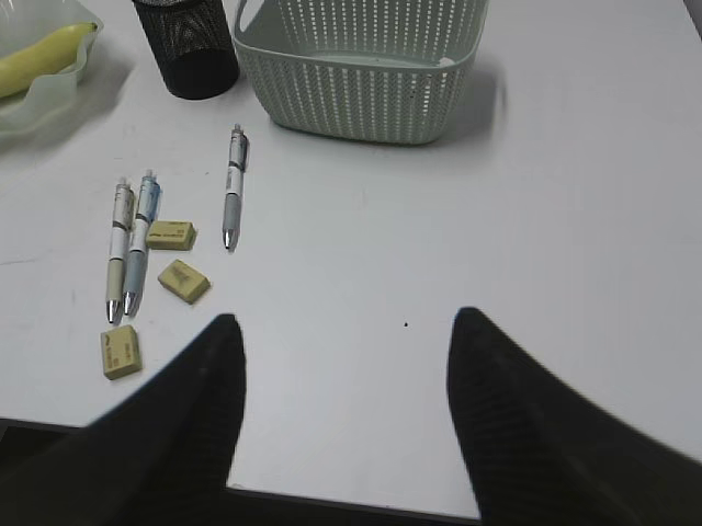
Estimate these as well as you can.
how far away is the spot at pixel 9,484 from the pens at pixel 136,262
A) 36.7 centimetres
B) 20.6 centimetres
A
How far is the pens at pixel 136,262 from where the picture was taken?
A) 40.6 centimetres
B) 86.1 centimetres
A
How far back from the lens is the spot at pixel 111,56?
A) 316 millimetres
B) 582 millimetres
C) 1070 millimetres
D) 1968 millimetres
B
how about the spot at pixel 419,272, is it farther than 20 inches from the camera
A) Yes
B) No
B
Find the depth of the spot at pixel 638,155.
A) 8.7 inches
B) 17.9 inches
B
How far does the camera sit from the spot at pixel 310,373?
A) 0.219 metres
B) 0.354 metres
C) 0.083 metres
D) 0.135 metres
B
